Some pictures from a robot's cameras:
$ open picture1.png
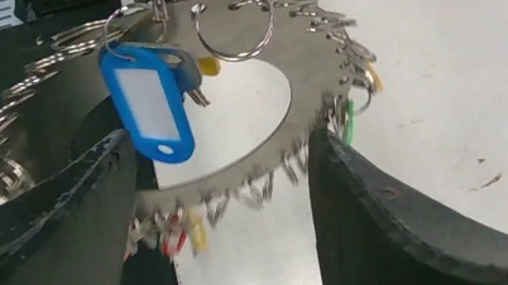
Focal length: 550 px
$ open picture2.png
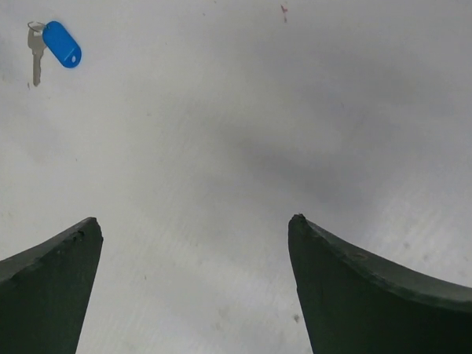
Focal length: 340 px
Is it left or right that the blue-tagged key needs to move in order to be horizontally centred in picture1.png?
right

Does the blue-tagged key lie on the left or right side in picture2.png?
left

